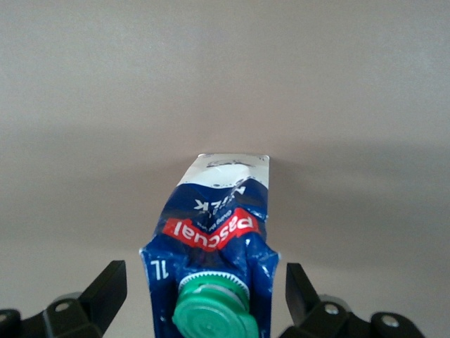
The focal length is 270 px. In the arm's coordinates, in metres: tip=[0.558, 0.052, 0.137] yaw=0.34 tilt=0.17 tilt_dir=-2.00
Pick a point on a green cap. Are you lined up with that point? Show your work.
Green cap: at (211, 310)
Spot straight below the gripper: (230, 194)
Error right in the picture: about 0.011 m, after correcting for the viewing angle (in raw pixels, the point is left of the landing spot)
Error up in the picture: about 0.019 m, after correcting for the viewing angle (in raw pixels, the point is below the landing spot)
Picture right, in the arm's axes = (cos(yaw), sin(yaw)) = (cos(0.34), sin(0.34)) = (0.943, 0.333)
Picture up, in the arm's axes = (-sin(yaw), cos(yaw)) = (-0.333, 0.943)
Move = error right * picture right + error up * picture up = 0.011 * (0.943, 0.333) + 0.019 * (-0.333, 0.943) = (0.004, 0.022) m
New position = tip + move = (0.558, 0.052) + (0.004, 0.022) = (0.562, 0.074) m
Distance to move = sqrt(0.004^2 + 0.022^2) = 0.022 m
Lined up (within 0.02 m)? 0.022 >= 0.02, so no
